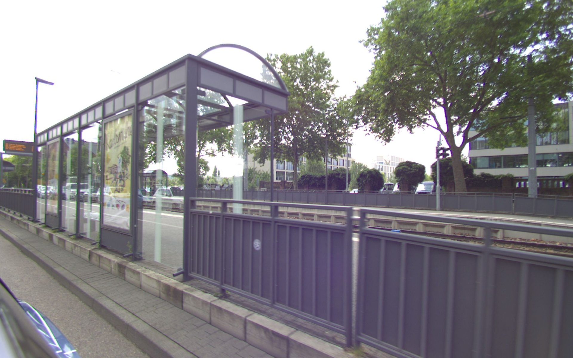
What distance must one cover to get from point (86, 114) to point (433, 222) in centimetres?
1160

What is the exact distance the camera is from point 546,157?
5214 centimetres

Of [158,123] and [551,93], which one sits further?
[551,93]

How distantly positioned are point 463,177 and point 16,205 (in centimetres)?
2619

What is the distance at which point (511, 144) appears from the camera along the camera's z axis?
28808 millimetres

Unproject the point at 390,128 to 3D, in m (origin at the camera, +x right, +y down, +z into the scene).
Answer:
(9.87, -4.40, 27.11)

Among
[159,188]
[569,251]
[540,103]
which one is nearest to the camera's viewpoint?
[159,188]

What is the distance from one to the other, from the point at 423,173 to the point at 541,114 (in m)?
12.4

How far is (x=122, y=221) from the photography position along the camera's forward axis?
919 centimetres

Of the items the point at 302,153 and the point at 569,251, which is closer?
the point at 569,251

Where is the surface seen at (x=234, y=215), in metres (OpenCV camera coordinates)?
(-2.87, 2.20, 17.86)

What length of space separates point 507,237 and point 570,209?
4.74m

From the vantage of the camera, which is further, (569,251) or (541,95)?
(541,95)

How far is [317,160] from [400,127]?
7.89 m

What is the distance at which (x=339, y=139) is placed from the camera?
103 ft

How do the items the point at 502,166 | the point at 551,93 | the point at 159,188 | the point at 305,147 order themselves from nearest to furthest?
the point at 159,188 → the point at 551,93 → the point at 305,147 → the point at 502,166

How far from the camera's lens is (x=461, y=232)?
428 inches

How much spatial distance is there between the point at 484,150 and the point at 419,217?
57.5 metres

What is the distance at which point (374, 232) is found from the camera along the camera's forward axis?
39.5 feet

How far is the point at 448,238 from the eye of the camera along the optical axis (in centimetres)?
1036

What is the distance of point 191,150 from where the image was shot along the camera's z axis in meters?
3.36

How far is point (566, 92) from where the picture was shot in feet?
62.6

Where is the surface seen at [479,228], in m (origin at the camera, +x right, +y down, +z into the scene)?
(6.94, 1.71, 10.46)
